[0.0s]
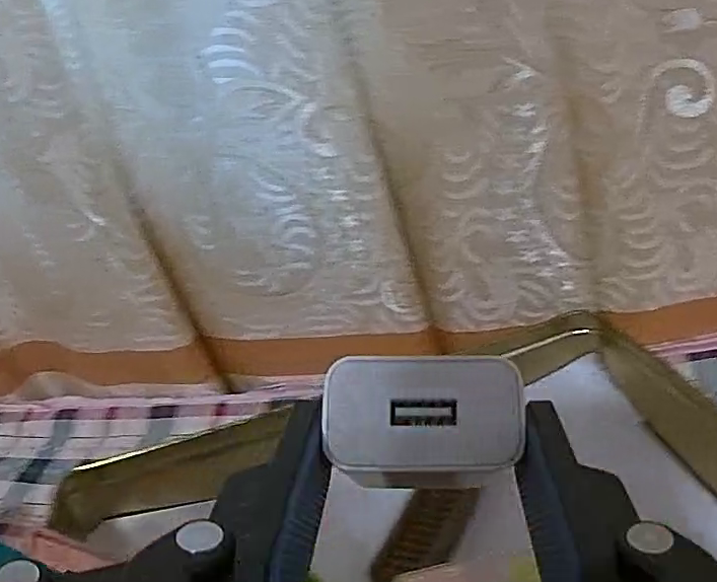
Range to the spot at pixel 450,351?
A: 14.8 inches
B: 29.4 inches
A

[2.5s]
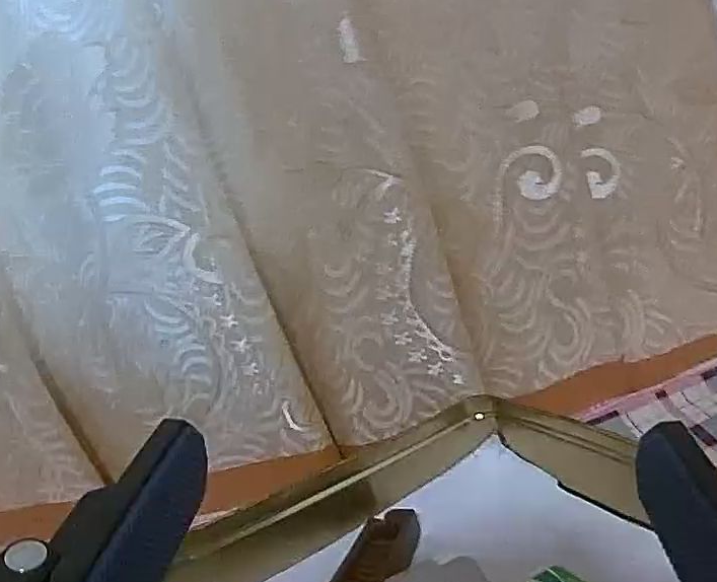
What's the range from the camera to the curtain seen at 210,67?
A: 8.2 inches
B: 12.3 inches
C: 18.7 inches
B

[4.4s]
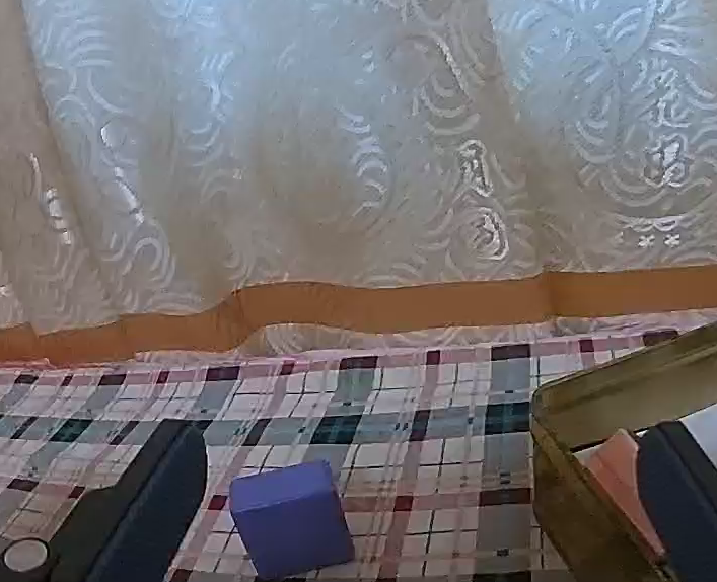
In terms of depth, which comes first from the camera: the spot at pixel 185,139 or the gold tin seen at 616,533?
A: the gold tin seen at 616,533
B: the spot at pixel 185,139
A

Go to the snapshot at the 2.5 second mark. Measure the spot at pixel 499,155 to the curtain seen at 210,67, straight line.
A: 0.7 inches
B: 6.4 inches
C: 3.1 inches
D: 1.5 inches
B

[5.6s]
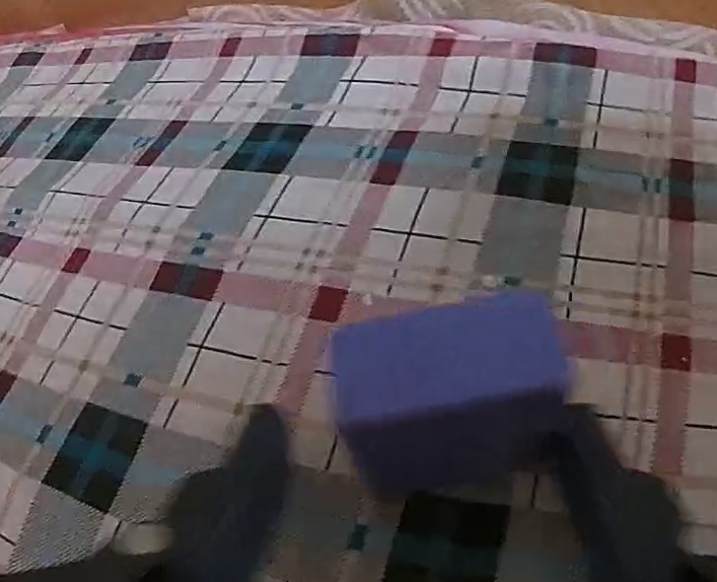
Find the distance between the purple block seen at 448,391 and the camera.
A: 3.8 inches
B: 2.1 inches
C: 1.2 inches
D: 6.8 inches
A

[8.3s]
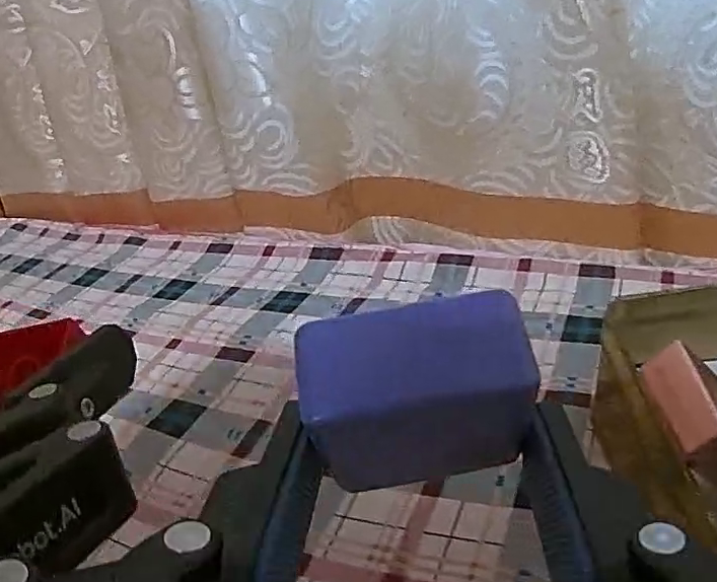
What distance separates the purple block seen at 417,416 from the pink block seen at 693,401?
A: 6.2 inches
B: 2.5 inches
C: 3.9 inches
C

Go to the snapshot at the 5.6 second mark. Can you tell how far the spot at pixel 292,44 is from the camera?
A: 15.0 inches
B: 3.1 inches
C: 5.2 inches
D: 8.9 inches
D

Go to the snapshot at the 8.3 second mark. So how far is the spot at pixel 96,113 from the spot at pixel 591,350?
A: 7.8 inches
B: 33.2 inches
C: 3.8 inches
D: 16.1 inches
D

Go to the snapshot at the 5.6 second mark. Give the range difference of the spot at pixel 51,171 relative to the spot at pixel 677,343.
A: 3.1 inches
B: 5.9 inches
A

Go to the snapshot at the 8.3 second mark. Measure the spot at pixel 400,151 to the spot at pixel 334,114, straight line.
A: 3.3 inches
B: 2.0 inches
B

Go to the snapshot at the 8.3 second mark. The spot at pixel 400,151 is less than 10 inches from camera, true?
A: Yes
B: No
B

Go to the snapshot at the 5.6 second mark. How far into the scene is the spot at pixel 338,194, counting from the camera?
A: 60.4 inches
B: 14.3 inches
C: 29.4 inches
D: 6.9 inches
D

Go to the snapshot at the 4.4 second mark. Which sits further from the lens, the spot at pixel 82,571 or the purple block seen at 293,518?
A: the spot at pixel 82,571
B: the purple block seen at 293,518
B

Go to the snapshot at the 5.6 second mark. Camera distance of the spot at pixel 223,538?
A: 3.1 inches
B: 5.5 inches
A

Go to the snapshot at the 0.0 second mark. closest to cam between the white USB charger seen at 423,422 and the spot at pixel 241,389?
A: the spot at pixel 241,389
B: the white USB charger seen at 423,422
B

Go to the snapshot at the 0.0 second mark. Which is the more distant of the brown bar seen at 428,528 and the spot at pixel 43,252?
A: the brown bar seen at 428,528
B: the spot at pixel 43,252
B

